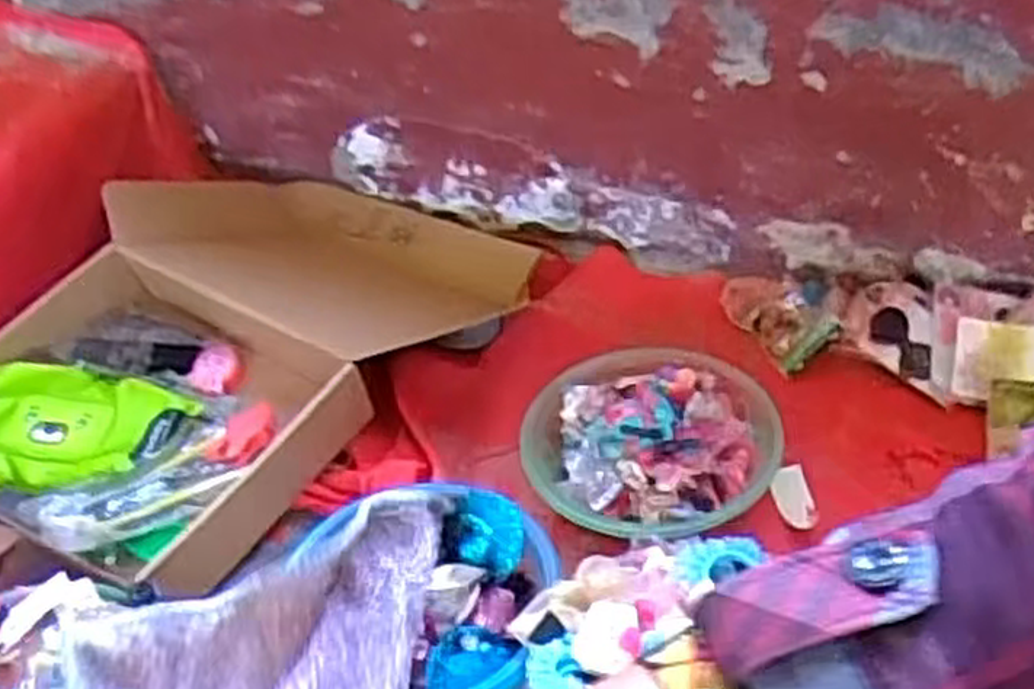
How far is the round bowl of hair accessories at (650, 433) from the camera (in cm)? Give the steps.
Edges: (518, 444), (785, 444)
Real size: about 25.2 cm
Apparent size = 785 - 518 = 267 px
Focal length: about 1070 px
Distance = focal length * real size / apparent size = 1070 * 25.2 / 267 = 101.0 cm
